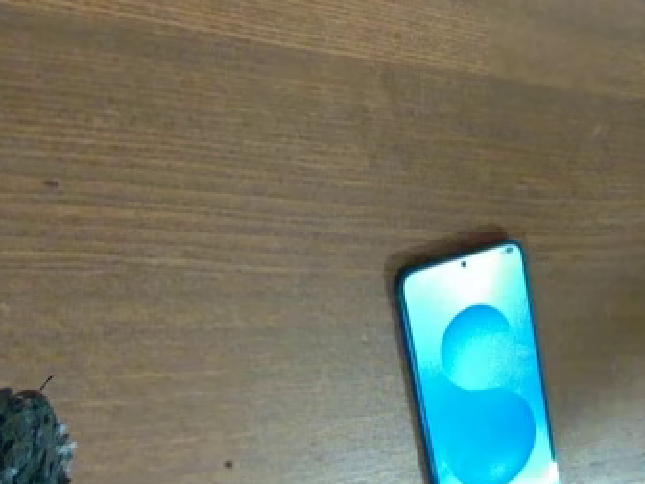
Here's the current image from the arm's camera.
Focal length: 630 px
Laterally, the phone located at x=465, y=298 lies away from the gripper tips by 5.1 centimeters right.
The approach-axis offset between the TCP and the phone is 19.5 centimeters.
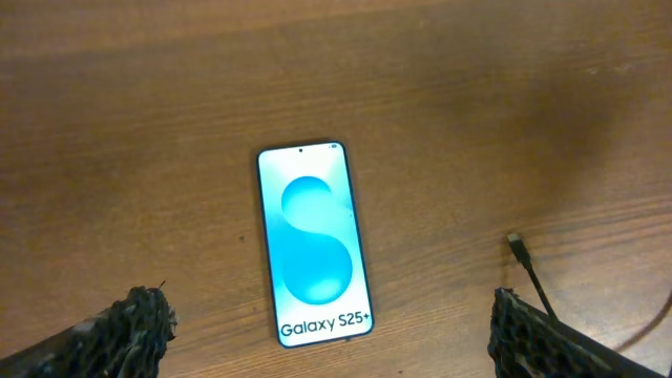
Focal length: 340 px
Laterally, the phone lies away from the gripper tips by 1.8 centimeters left.
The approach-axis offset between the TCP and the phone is 15.6 centimeters.
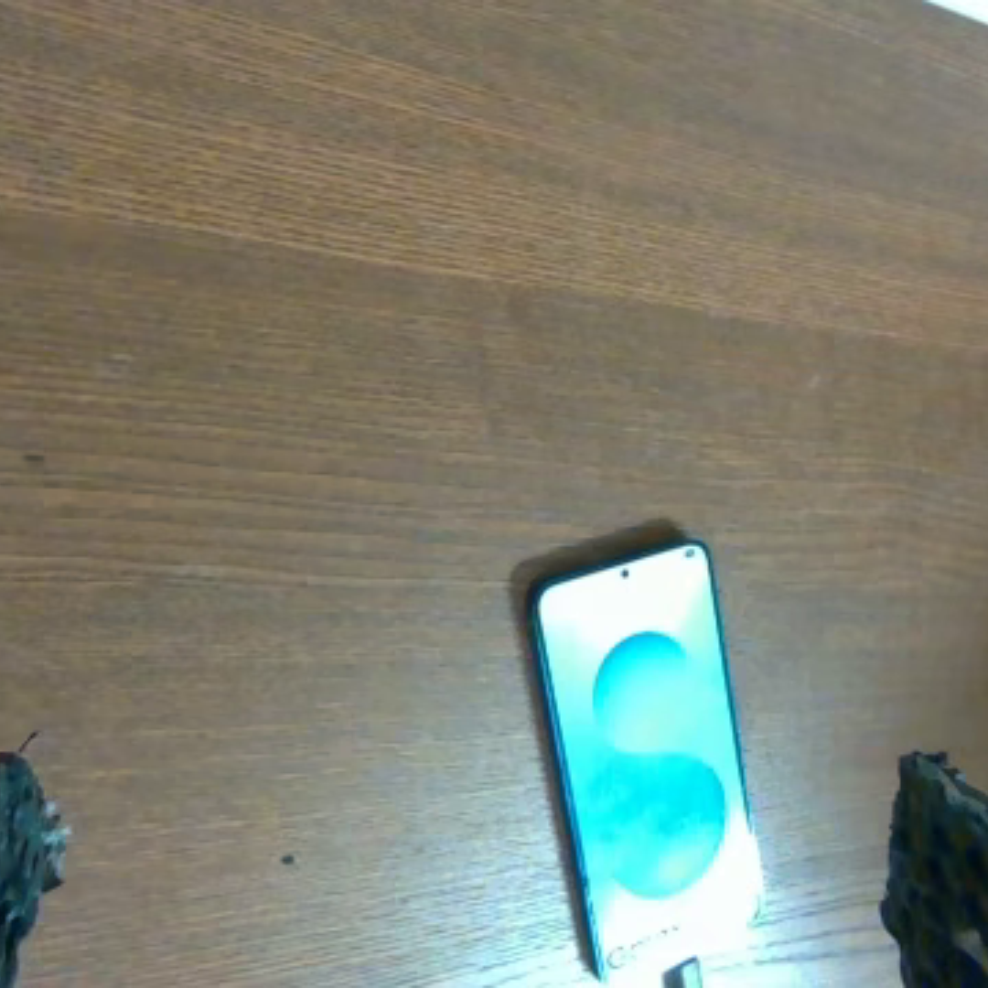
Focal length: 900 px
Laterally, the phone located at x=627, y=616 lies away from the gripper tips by 5.1 centimeters right.
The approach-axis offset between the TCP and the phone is 19.6 centimeters.
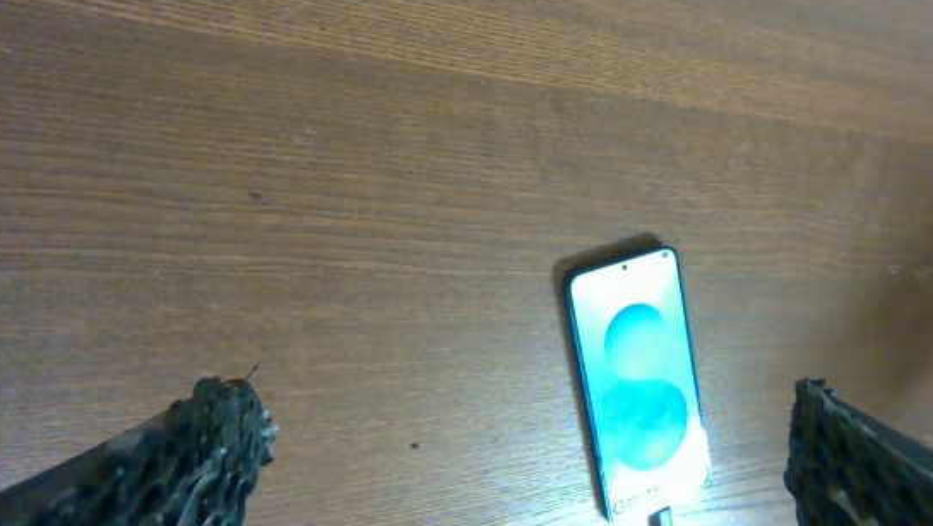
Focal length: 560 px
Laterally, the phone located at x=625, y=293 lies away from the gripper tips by 5.1 centimeters right.
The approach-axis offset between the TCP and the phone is 19.6 centimeters.
